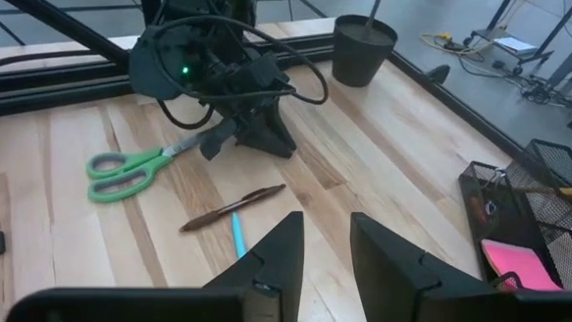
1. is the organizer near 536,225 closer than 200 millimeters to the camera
No.
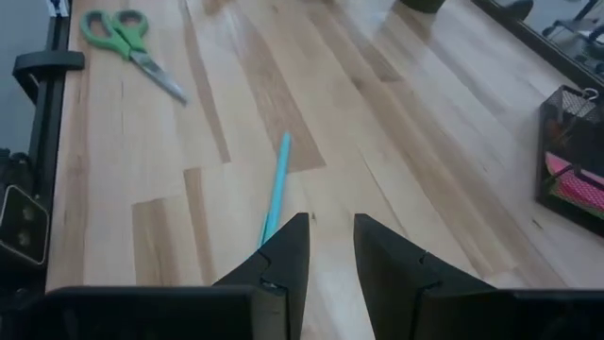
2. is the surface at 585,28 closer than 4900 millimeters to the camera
Yes.
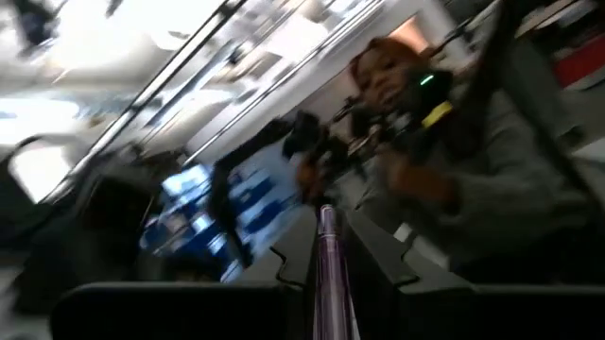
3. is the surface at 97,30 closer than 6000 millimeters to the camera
Yes.
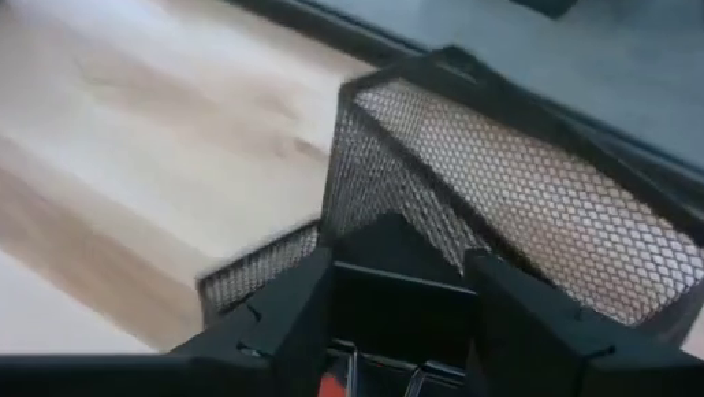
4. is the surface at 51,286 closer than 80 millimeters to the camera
No.
